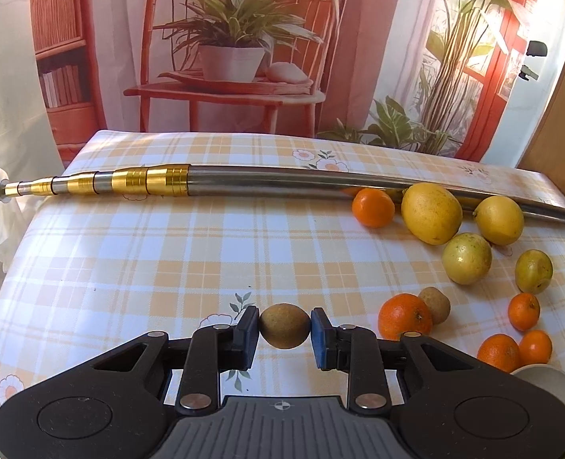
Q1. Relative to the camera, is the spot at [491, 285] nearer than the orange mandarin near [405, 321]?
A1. No.

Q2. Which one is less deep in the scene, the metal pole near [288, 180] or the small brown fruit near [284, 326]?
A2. The small brown fruit.

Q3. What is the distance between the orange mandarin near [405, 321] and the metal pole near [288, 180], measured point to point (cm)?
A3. ~16.1 cm.

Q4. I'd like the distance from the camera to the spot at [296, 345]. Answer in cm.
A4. ~13.1 cm.

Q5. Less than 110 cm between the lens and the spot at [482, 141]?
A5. Yes.

